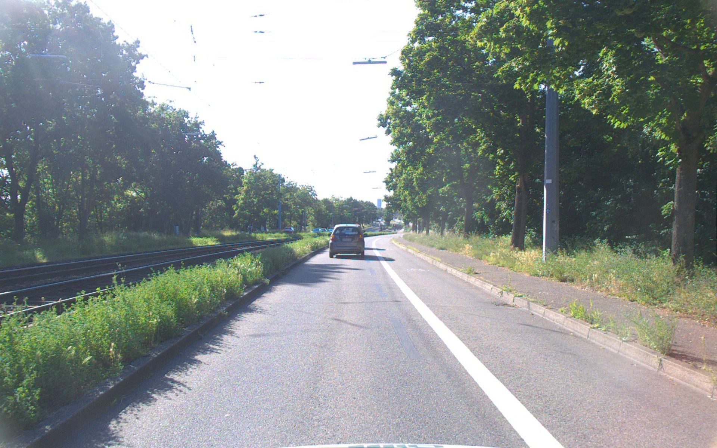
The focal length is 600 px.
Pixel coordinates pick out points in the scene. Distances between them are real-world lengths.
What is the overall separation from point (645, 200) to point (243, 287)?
58.9 ft

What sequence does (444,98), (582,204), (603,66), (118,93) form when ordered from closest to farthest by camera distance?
(603,66) → (444,98) → (582,204) → (118,93)

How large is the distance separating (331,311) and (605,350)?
457cm

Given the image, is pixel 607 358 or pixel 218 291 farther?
pixel 218 291

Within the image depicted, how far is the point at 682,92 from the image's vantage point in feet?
37.6

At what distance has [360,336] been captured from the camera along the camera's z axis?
26.7 ft

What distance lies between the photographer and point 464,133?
1073 inches

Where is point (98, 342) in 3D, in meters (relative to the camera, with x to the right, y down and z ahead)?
(-2.51, 1.10, 5.68)

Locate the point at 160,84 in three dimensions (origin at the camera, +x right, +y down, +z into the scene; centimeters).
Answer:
(-689, -435, 2034)

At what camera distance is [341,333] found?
8.45 meters

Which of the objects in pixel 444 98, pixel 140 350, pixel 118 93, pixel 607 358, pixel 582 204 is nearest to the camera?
pixel 140 350

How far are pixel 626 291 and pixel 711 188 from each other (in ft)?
24.6

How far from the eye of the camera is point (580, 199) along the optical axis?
29222 millimetres

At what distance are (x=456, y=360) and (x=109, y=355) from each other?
3.62 meters

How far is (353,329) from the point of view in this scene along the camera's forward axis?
8.68m

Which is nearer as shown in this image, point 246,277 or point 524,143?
point 246,277

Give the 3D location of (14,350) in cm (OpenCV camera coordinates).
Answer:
(-263, 93, 453)

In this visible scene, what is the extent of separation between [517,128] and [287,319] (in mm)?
15682

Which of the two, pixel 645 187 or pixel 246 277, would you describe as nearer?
pixel 246 277

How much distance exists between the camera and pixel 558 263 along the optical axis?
1571 centimetres

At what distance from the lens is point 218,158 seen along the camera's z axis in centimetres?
6078

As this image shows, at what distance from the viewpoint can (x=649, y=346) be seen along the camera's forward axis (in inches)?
290

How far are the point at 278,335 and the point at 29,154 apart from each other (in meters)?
40.9
